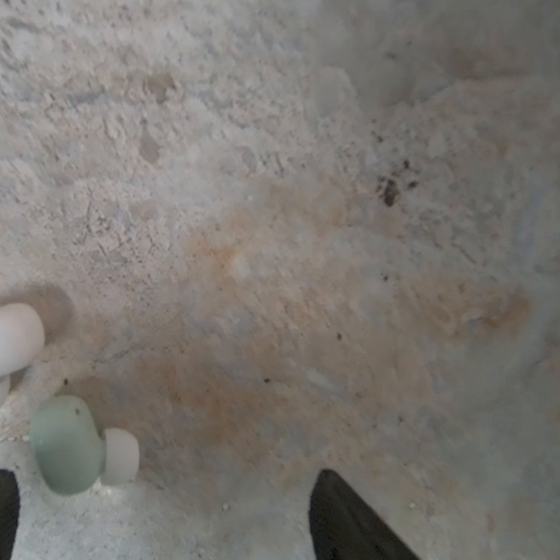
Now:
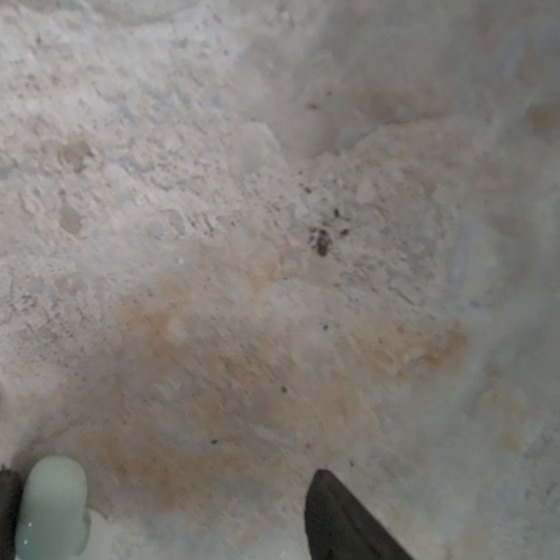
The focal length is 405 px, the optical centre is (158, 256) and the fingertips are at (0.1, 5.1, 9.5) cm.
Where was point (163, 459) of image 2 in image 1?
[216, 391]
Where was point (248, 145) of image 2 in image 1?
[324, 89]
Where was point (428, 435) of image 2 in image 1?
[479, 399]
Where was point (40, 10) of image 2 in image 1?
out of view
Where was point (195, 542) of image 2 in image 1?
[240, 478]
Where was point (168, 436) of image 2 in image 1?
[223, 370]
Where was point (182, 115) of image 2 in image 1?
[264, 54]
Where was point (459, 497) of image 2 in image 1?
[507, 466]
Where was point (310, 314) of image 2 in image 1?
[371, 263]
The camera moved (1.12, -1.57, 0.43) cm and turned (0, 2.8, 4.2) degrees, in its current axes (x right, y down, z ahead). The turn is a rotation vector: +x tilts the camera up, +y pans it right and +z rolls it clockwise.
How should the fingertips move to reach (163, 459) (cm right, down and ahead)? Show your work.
Same point in image 1: (216, 391)
Lens distortion: small
Corrected for the turn = (216, 391) rotated by (0, -2.8, -4.2) degrees = (206, 386)
Parallax in y = 386 - 459 = -73 px
Pixels from centre = 386 - 256 = 130 px
Depth = (focal length * move down - pixels from centre * move ahead) / parallax = (405 * (-1.57) - 130 * 0.43) / (-73) = (-635.85 - 55.9) / (-73) = -691.75 / (-73) = 9.5 cm
Right of the camera ≈ 0.1 cm
Down from the camera ≈ 4.4 cm
Offset = (right, down, depth) - fingertips = (0.1, 4.4, 9.5) - (0.1, 5.1, 9.5) = (0.0, -0.7, 0.0) cm
Between the fingers? yes
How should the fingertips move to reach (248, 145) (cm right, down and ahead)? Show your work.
Same point in image 1: (324, 89)
Lens distortion: small
Corrected for the turn = (324, 89) rotated by (0, -2.8, -4.2) degrees = (289, 81)
Parallax in y = 81 - 145 = -64 px
Pixels from centre = 81 - 256 = -175 px
Depth = (focal length * move down - pixels from centre * move ahead) / parallax = (405 * (-1.57) - (-175) * 0.43) / (-64) = (-635.85 - (-75.25)) / (-64) = -560.6 / (-64) = 8.8 cm
Right of the camera = (x - centre x) * depth / focal length = (248 - 158) * 8.8 / 405 = 2.0 cm
Down from the camera = (y - centre y) * depth / focal length = (145 - 256) * 8.8 / 405 = -2.4 cm
Offset = (right, down, depth) - fingertips = (2.0, -2.4, 8.8) - (0.1, 5.1, 9.5) = (1.9, -7.5, -0.7) cm
Between the fingers? no
